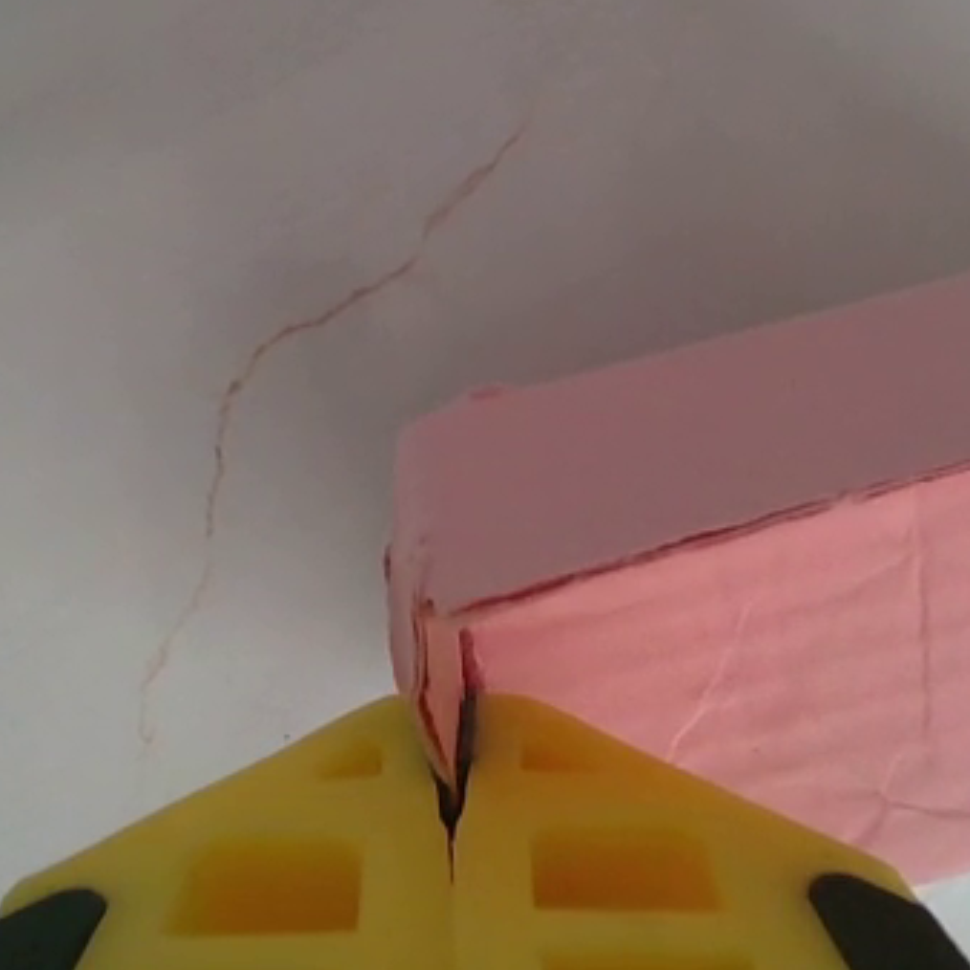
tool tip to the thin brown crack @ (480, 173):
5.0 inches
